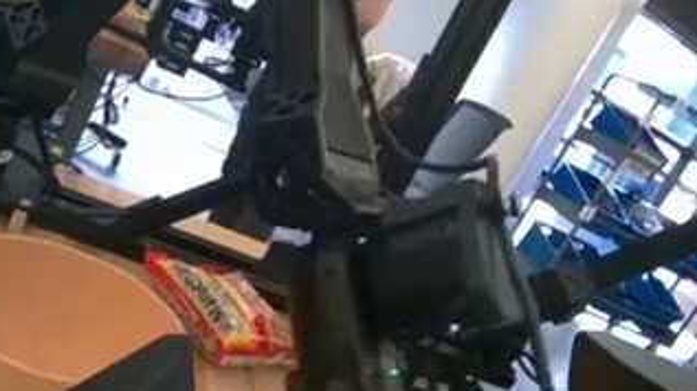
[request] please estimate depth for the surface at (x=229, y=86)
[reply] about 211.3 cm
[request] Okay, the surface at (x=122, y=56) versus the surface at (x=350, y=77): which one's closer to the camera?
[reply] the surface at (x=350, y=77)
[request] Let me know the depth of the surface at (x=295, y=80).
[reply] about 41.9 cm
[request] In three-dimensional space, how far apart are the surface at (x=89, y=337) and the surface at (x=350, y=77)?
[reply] about 23.4 cm
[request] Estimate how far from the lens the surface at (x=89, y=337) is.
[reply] about 44.8 cm
